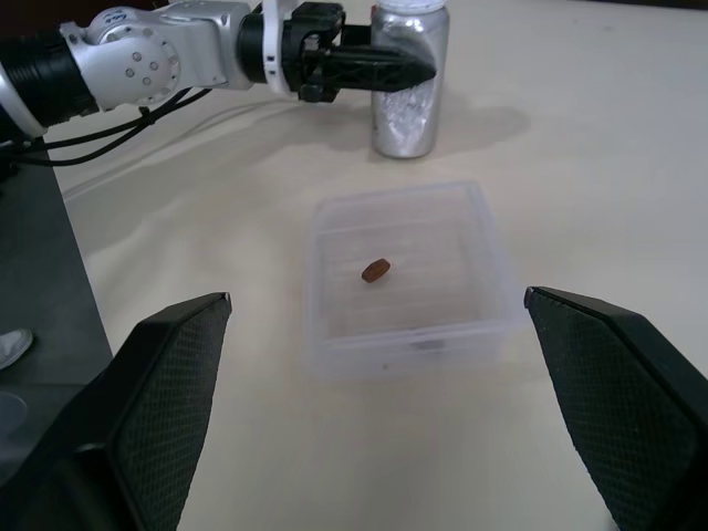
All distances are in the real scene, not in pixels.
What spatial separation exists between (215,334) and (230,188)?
0.993ft

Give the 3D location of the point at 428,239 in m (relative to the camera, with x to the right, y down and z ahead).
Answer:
(0.055, -0.017, 0.302)

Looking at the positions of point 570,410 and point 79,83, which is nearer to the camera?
point 570,410

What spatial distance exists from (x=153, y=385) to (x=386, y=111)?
32.4cm

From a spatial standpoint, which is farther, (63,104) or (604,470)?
(63,104)

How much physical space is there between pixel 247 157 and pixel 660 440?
15.23 inches

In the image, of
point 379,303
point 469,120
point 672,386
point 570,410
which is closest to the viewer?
point 672,386

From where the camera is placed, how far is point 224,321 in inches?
3.93

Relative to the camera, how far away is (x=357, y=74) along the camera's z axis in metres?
0.325

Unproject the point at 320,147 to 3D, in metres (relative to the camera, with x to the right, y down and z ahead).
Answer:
(-0.026, -0.106, 0.398)

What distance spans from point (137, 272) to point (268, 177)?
0.429ft

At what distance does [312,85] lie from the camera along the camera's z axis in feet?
1.104

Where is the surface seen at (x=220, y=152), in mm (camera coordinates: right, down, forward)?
(-120, -106, 413)

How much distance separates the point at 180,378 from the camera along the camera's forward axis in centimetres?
7.4

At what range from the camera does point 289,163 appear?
1.276 ft

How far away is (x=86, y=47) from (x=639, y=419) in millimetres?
364

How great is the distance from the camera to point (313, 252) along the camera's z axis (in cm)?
31.0

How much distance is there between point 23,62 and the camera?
286 mm

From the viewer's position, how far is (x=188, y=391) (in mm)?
76

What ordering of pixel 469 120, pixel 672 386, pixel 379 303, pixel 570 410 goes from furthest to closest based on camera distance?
1. pixel 469 120
2. pixel 379 303
3. pixel 570 410
4. pixel 672 386

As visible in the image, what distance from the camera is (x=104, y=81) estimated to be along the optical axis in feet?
1.012

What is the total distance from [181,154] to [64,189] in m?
0.110

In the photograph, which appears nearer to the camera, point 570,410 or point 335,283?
point 570,410
